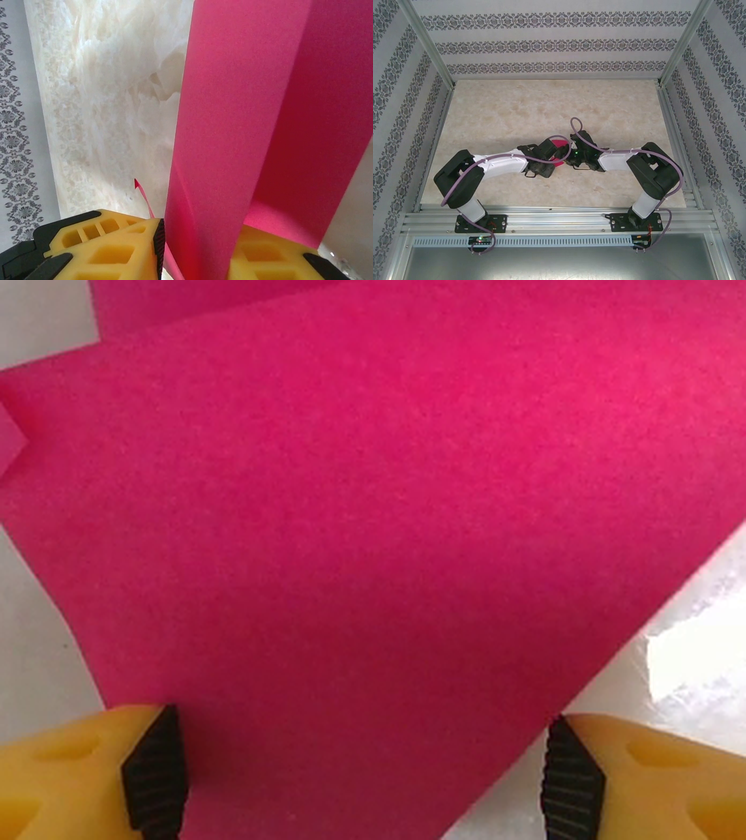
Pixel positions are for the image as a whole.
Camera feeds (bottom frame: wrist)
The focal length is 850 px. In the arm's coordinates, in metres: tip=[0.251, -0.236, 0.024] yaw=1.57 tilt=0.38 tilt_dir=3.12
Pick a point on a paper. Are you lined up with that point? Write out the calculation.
Paper: at (395, 564)
Going straight down, the gripper lands at: (365, 717)
Gap right in the image ≈ 0.003 m
Gap up in the image ≈ 0.020 m
Image right, in the arm's axes = (cos(yaw), sin(yaw)) = (cos(1.57), sin(1.57)) = (0.001, 1.000)
Image up, in the arm's axes = (-sin(yaw), cos(yaw)) = (-1.000, 0.001)
Move = gap right × image right + gap up × image up = 0.003 × (0.001, 1.000) + 0.020 × (-1.000, 0.001) = (-0.020, 0.003) m
Goal = tip + move = (0.251, -0.236) + (-0.020, 0.003) = (0.231, -0.233) m
Length of the move = √((-0.020)² + 0.003²) = 0.02022 m
Lined up (within 0.02 m)? 0.02022 ≥ 0.02, so no
